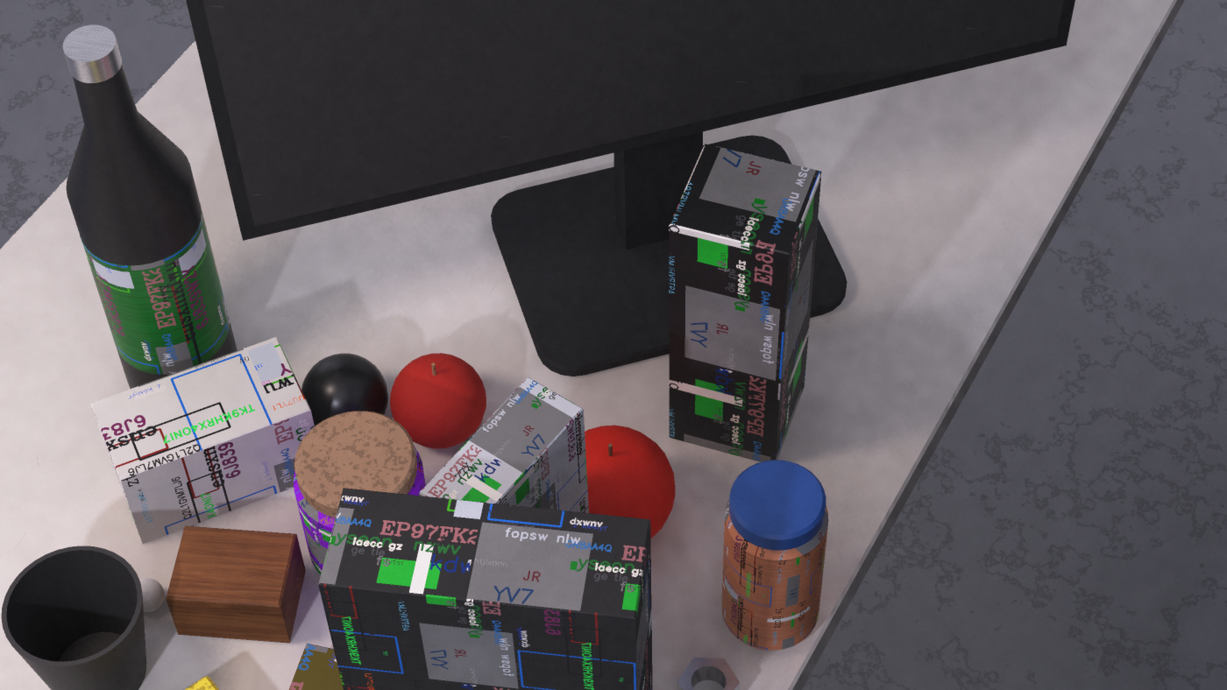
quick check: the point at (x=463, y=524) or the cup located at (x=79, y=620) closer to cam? the point at (x=463, y=524)
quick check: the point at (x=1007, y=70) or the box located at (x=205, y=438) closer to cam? the box located at (x=205, y=438)
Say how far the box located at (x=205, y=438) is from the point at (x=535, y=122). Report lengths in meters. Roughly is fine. about 0.3 m
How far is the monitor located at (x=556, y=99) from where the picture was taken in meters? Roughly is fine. about 1.4 m
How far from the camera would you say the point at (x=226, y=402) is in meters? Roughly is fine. about 1.4 m
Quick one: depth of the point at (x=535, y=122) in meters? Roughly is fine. about 1.4 m
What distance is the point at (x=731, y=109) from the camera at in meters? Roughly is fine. about 1.4 m
